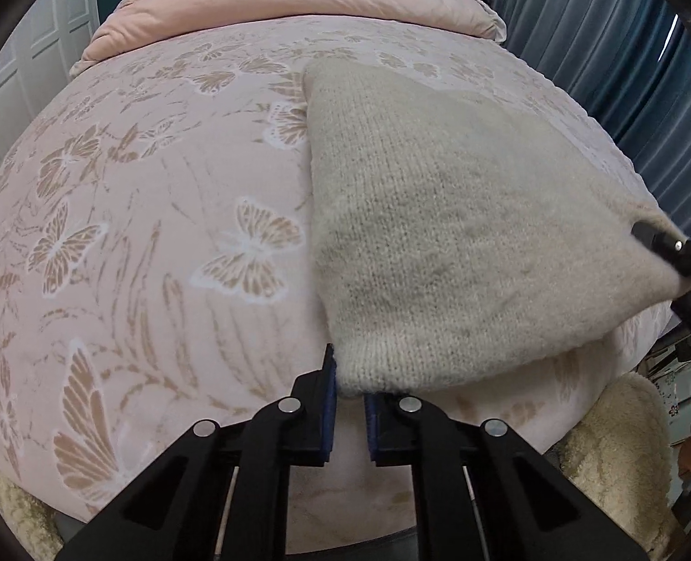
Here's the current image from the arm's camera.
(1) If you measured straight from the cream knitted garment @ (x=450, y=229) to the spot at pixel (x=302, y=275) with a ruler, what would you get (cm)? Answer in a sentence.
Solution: The actual distance between the cream knitted garment @ (x=450, y=229) and the spot at pixel (x=302, y=275) is close to 8.8 cm.
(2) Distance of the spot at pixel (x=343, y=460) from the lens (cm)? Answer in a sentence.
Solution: The camera is separated from the spot at pixel (x=343, y=460) by 11.7 cm.
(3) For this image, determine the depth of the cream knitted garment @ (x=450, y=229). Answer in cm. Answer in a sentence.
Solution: Along the camera's viewing axis, the cream knitted garment @ (x=450, y=229) is 10.1 cm out.
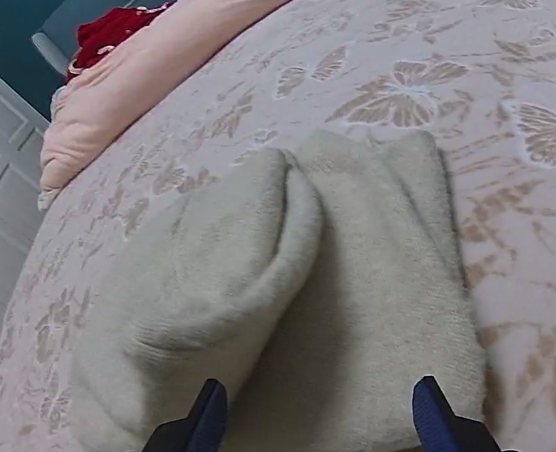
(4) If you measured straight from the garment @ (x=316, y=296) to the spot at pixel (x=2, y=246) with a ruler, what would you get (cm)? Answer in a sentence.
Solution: The actual distance between the garment @ (x=316, y=296) and the spot at pixel (x=2, y=246) is close to 182.4 cm.
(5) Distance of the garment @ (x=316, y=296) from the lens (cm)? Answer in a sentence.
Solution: The camera is separated from the garment @ (x=316, y=296) by 22.2 cm.
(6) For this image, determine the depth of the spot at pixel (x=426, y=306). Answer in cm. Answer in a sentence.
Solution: Along the camera's viewing axis, the spot at pixel (x=426, y=306) is 17.7 cm out.
